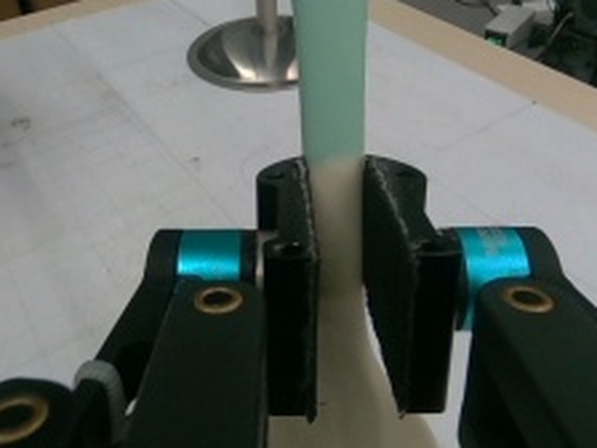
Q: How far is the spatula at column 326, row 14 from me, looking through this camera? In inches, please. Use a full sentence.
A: Looking through the camera, the spatula at column 326, row 14 is about 3.5in away.
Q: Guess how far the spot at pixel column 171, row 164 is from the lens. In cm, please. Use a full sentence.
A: Seen from the camera, the spot at pixel column 171, row 164 lies at a depth of 39.7cm.
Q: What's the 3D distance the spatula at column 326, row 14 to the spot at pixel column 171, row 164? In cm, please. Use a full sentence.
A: In the real scene, the spatula at column 326, row 14 and the spot at pixel column 171, row 164 are separated by 32.1cm, point to point.
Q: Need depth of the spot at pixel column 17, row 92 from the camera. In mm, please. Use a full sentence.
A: The depth of the spot at pixel column 17, row 92 is 478mm.
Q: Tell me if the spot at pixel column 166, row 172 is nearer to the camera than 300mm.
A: no
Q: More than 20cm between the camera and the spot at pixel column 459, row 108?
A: yes
